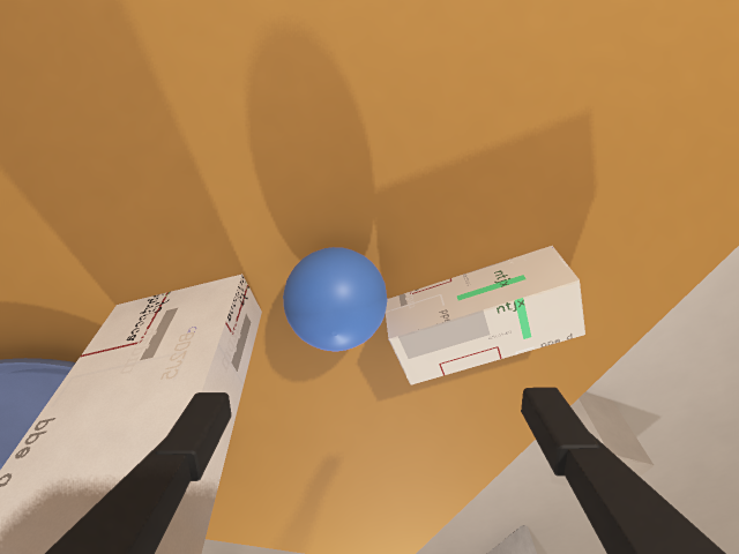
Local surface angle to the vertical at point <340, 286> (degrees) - 40 deg
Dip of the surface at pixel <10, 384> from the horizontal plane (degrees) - 0 deg
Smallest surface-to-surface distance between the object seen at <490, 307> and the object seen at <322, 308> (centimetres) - 0.9 centimetres
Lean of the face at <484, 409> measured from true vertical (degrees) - 90 deg
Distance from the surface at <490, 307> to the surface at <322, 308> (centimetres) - 9.2 centimetres
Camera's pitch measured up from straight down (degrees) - 35 deg
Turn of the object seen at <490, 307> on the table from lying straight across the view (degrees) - 21 deg
